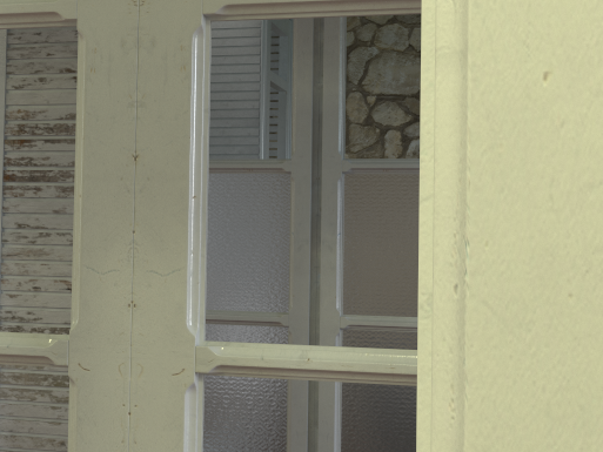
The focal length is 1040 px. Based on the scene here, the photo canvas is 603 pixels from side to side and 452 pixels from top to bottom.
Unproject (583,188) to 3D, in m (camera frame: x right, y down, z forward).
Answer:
(0.09, -0.01, 0.34)

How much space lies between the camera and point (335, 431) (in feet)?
9.03

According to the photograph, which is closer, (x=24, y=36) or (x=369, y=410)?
(x=369, y=410)

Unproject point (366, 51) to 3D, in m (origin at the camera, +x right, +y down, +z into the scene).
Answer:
(0.17, -0.47, 2.76)

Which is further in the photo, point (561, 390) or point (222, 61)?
point (222, 61)

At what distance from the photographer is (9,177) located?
117 inches

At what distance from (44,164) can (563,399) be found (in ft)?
8.98

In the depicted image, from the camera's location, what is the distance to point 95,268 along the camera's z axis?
1.29 meters

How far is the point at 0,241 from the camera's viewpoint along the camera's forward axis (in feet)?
9.71

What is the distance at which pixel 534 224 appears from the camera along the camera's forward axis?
342 mm

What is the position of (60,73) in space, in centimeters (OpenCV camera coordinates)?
(-69, -44, 294)

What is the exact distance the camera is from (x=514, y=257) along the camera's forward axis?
0.34 meters

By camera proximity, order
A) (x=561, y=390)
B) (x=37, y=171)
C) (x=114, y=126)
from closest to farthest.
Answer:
(x=561, y=390)
(x=114, y=126)
(x=37, y=171)

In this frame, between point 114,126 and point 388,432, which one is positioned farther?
point 388,432

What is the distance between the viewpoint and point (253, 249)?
9.24ft

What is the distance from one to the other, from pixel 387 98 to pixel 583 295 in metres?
2.44

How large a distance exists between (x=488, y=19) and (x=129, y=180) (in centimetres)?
97

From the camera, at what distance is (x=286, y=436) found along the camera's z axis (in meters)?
2.79

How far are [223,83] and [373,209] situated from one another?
21.2 inches

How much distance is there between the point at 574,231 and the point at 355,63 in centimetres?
247

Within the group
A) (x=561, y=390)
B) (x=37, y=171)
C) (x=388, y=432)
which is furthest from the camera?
(x=37, y=171)

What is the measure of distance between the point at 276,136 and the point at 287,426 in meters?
0.78

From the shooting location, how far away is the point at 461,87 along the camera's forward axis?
0.35 m
